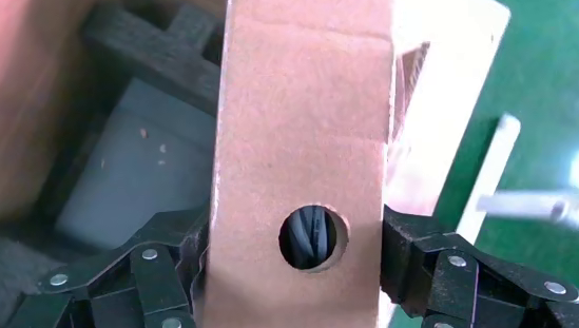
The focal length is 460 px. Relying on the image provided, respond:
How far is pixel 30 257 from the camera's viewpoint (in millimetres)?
440

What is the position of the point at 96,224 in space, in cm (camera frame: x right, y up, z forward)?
(-23.9, -7.4, 55.2)

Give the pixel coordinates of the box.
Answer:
(298, 136)

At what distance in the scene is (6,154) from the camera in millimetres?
426

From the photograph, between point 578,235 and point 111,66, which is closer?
point 111,66

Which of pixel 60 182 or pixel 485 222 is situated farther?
pixel 485 222

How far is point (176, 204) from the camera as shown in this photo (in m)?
0.573

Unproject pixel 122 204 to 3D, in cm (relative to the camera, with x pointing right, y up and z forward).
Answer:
(-20.7, -5.0, 55.9)

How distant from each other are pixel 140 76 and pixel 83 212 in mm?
181

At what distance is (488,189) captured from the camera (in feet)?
4.170

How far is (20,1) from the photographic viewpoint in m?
0.337

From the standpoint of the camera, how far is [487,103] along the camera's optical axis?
1.250m

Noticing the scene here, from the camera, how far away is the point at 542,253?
53.87 inches

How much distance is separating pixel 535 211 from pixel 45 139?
0.976m

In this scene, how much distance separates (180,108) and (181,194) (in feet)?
0.354

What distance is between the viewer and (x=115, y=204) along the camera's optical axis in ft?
1.825

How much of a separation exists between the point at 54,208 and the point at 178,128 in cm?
18.2
